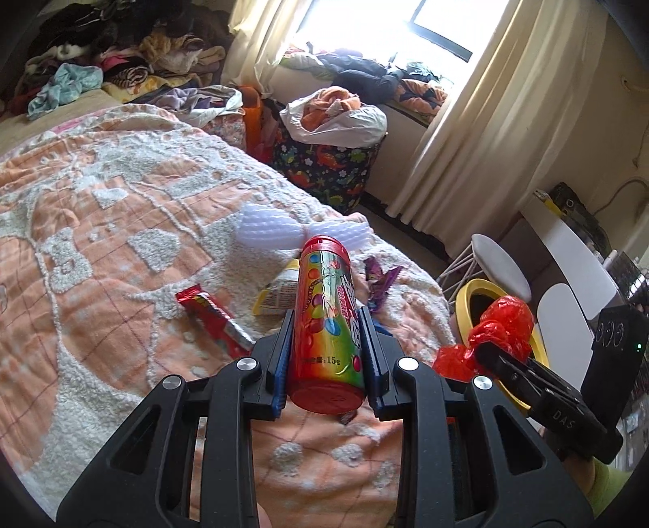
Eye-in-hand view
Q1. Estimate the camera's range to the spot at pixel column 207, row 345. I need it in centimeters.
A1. 16.5 centimeters

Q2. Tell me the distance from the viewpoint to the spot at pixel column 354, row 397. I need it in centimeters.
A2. 7.9 centimeters

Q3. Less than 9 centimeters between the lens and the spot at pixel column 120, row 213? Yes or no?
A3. No

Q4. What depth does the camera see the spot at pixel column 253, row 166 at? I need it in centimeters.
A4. 37.3 centimeters

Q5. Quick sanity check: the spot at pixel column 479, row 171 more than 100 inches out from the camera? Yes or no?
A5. No

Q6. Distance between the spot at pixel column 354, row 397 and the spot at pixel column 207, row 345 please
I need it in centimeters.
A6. 13.1 centimeters

